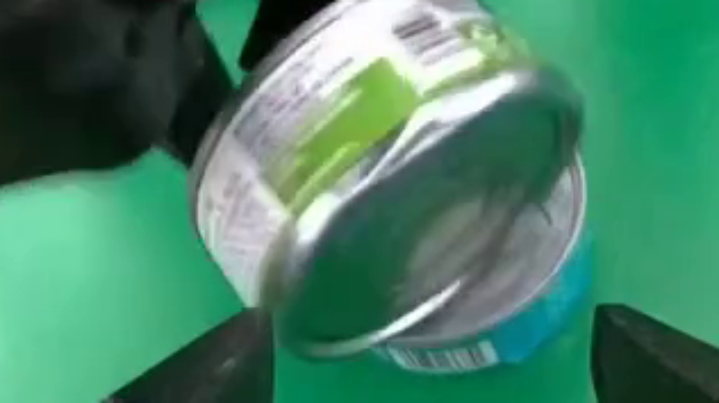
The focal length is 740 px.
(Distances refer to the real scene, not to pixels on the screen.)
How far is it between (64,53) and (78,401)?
18.9cm

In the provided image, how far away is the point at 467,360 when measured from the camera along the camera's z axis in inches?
7.42

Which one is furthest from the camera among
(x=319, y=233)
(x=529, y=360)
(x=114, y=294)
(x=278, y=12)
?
(x=114, y=294)

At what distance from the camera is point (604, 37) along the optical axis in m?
0.253

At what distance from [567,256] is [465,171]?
0.177 feet

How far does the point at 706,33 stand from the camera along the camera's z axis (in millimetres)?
241

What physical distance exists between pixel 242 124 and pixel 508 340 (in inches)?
3.60

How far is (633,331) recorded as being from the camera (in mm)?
95

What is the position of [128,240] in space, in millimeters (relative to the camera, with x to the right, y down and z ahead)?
(-86, 14, 277)

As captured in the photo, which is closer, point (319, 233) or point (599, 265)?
point (319, 233)

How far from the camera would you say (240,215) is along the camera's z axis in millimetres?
133

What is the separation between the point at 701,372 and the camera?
0.265ft

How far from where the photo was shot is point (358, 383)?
0.219 meters

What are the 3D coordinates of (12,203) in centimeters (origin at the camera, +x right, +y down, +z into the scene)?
(-14.4, 0.1, 30.8)

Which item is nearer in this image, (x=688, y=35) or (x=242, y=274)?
(x=242, y=274)

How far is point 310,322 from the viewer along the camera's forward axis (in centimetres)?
14.0

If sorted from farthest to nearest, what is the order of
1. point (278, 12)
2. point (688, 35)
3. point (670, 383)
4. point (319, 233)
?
1. point (688, 35)
2. point (278, 12)
3. point (319, 233)
4. point (670, 383)

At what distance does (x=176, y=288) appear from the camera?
258 millimetres

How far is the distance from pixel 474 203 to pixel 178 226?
0.513 feet

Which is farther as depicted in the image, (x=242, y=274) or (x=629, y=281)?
(x=629, y=281)

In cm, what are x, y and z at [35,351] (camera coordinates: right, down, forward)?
(-11.6, 5.4, 26.4)

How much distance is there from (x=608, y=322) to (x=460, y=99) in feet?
0.142
